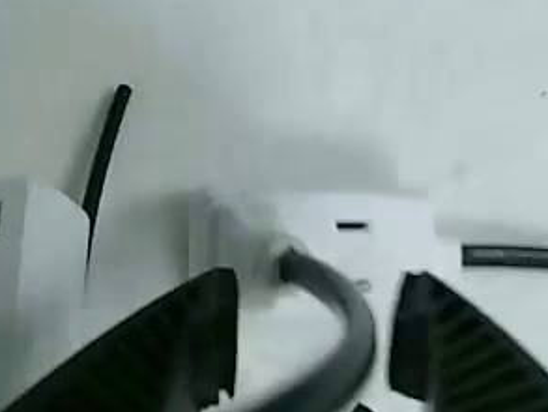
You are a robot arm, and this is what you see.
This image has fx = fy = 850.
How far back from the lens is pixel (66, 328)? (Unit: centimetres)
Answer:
roughly 16.5 centimetres
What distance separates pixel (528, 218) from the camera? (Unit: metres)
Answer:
roughly 0.196 metres
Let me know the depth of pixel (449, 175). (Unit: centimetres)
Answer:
roughly 19.4 centimetres
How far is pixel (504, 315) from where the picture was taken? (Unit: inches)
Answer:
roughly 7.6 inches
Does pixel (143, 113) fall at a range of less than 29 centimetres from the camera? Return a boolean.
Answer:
true
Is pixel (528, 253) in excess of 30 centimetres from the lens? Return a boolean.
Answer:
false
